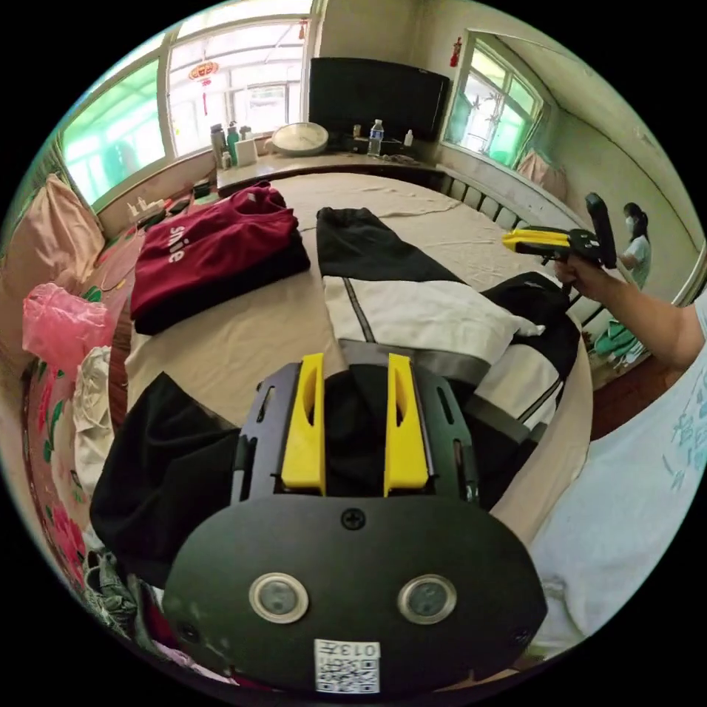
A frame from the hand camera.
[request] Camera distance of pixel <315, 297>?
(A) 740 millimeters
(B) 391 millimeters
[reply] (B) 391 millimeters
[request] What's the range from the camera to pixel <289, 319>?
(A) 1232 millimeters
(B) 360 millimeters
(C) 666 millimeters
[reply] (B) 360 millimeters
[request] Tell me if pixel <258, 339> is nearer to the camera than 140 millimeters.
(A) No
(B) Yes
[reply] (A) No
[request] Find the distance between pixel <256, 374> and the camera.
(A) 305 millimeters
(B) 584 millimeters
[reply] (A) 305 millimeters
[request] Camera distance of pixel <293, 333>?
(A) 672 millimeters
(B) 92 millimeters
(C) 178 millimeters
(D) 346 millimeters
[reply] (D) 346 millimeters
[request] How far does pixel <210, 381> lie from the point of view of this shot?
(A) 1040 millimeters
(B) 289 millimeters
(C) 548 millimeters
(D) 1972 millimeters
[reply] (B) 289 millimeters
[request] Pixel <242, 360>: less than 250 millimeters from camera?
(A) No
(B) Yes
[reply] (A) No
